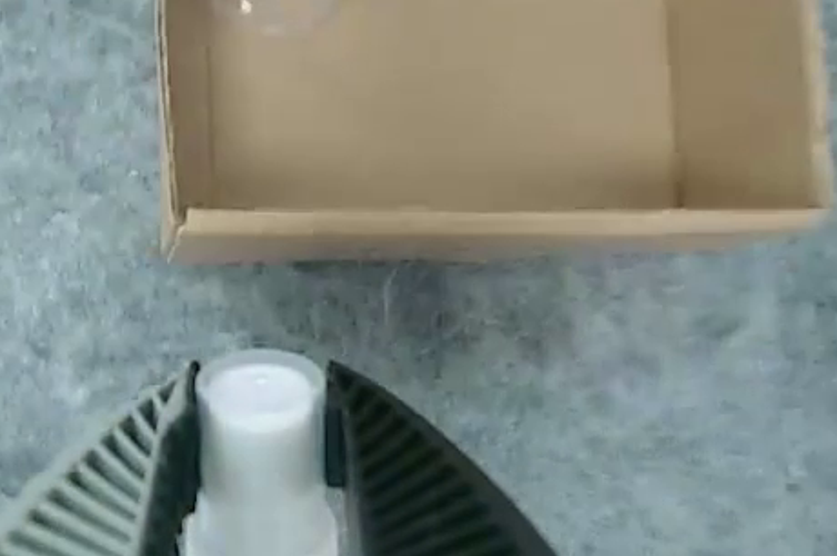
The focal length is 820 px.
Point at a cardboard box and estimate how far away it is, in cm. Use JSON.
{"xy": [537, 75], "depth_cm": 24.7}
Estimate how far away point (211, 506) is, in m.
0.12
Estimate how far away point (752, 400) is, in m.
0.25
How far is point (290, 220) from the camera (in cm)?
17.6
